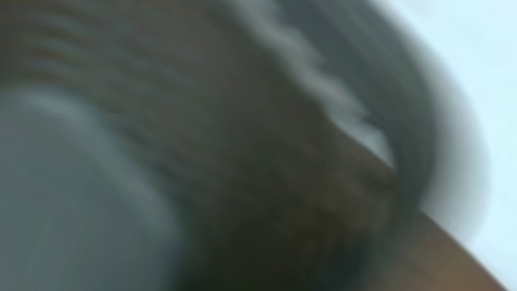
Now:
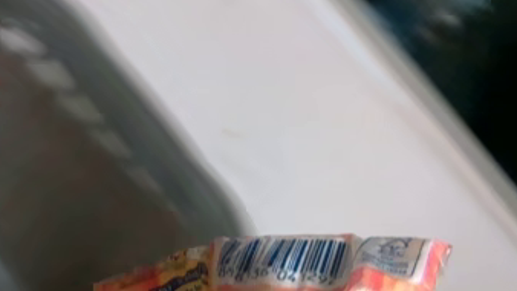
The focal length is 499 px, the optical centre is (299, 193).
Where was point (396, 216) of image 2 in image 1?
out of view
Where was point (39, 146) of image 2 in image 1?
[176, 18]
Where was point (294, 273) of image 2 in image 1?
moved
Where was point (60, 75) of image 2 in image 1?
out of view
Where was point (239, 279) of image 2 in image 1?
moved
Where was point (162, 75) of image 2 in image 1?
out of view
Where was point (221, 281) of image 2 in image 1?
moved
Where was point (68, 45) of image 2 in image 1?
out of view
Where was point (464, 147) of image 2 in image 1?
out of view
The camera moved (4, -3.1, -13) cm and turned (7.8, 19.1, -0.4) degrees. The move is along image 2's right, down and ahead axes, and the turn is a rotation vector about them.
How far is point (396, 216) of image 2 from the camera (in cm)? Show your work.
Match in image 1: out of view, so can't triangulate
Depth by eye: about 59.8 cm
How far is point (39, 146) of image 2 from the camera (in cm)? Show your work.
Match in image 1: (176, 18)
Lens distortion: small
Corrected for the turn = (176, 18) rotated by (-7.8, -19.1, 0.4) degrees = (-13, 70)
Parallax in y = 70 - 146 = -76 px
Pixels from centre = 70 - 193 = -123 px
Depth = (focal length * move down - pixels from centre * move ahead) / parallax = (499 * (-3.1) - (-123) * (-13)) / (-76) = (-1546.9 - 1599) / (-76) = -3145.9 / (-76) = 41.4 cm
